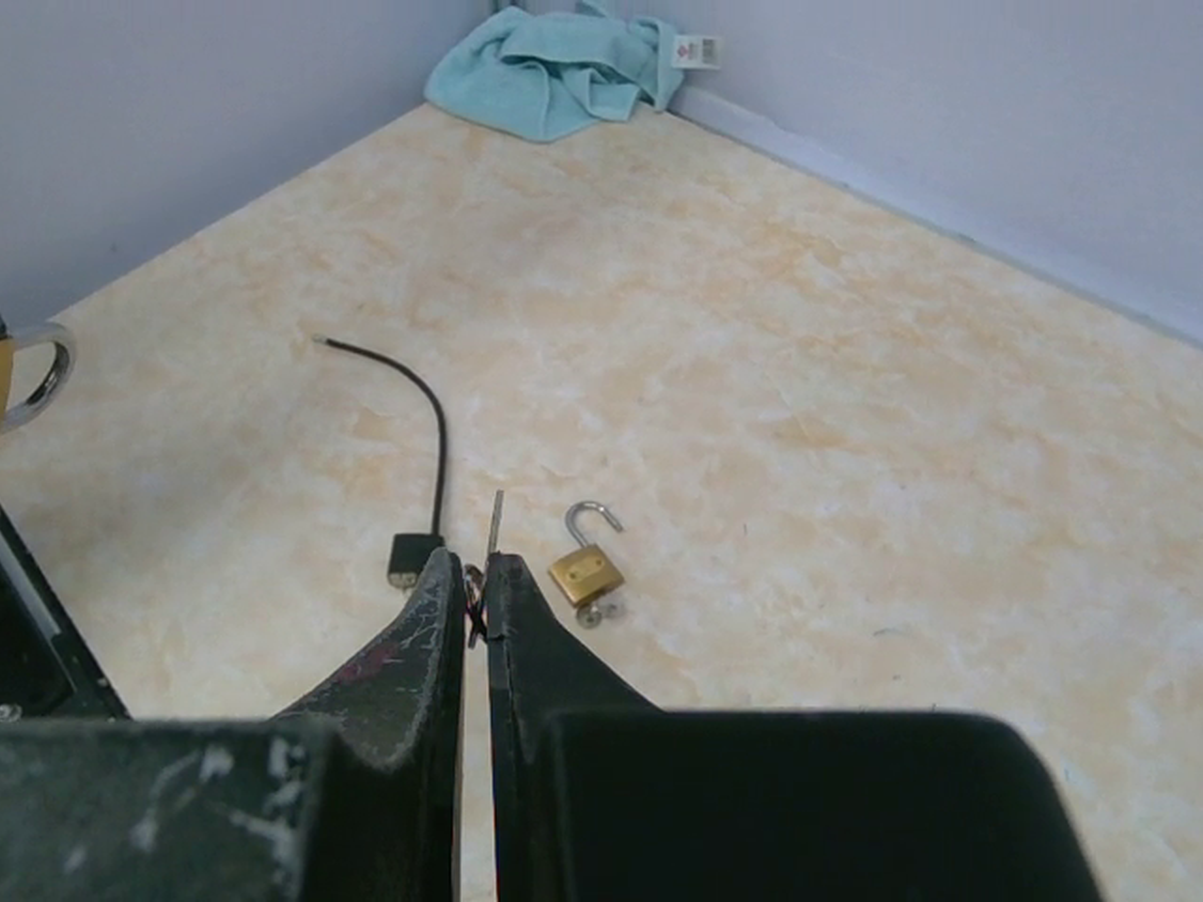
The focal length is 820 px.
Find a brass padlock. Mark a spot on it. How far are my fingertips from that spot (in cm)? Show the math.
Where the fingertips would meet: at (486, 569), depth ≈ 14.9 cm
Brass padlock: at (587, 577), depth ≈ 50.6 cm
Forward = object depth - fingertip depth = 50.6 - 14.9 = 35.7 cm
Right of the fingertips ≈ 5.3 cm
Down from the fingertips ≈ 5.5 cm
Straight-line distance = √(forward² + right² + down²) = √(35.7² + 5.3² + 5.5²) = 36.5 cm
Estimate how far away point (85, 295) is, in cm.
79.5
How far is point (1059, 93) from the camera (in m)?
0.58
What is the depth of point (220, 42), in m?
0.75
